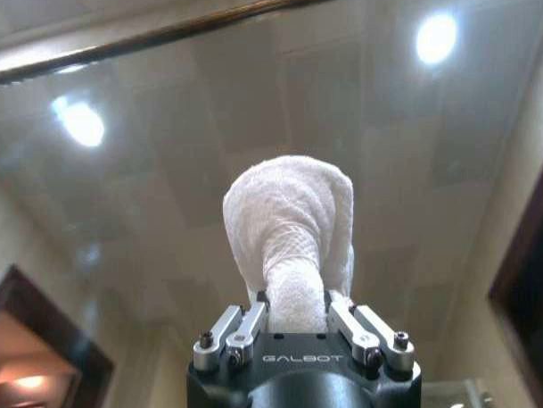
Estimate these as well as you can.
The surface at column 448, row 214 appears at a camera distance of 1418 mm.
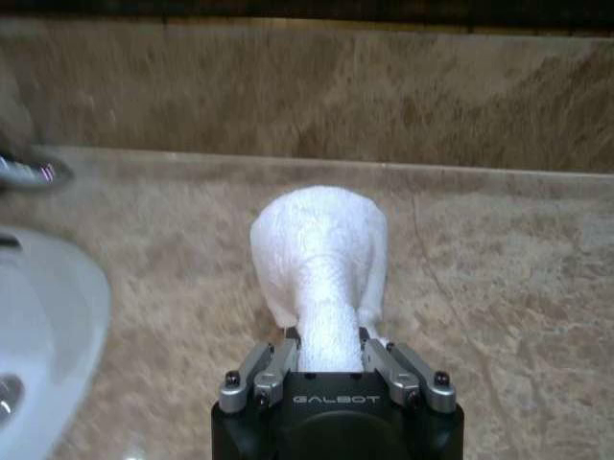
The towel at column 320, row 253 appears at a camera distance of 200 mm.
